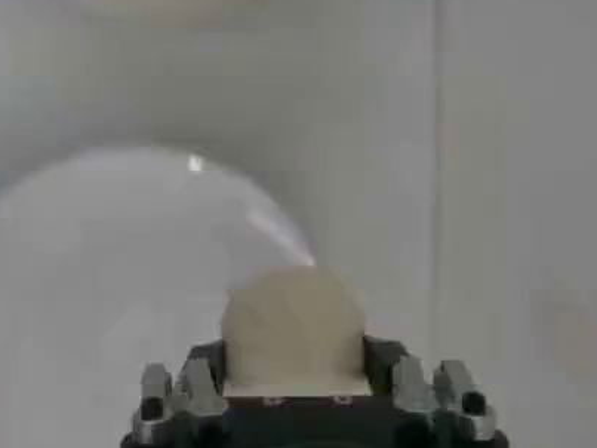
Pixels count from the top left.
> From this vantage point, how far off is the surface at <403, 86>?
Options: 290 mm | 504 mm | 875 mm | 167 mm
504 mm
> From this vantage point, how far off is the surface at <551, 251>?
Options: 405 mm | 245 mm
405 mm
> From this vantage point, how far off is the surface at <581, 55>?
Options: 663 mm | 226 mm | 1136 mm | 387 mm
387 mm
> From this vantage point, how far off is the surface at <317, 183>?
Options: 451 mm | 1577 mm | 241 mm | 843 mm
451 mm
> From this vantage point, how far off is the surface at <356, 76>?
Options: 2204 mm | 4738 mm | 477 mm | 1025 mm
477 mm
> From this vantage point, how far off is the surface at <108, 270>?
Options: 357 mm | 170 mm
357 mm
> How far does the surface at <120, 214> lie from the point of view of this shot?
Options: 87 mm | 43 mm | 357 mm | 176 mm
357 mm
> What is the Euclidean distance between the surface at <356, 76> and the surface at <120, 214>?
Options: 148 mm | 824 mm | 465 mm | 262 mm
262 mm
